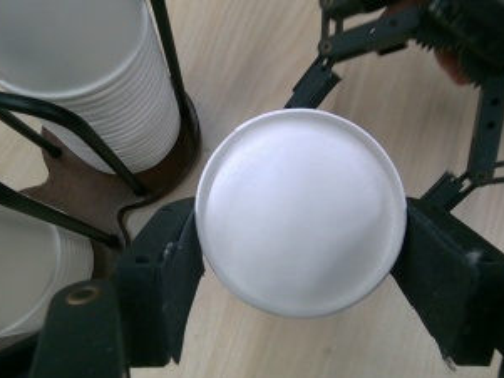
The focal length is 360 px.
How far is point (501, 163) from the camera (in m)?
0.17
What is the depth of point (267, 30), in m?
0.30
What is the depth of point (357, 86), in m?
0.29
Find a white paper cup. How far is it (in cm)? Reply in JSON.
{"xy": [300, 201], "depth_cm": 9.0}
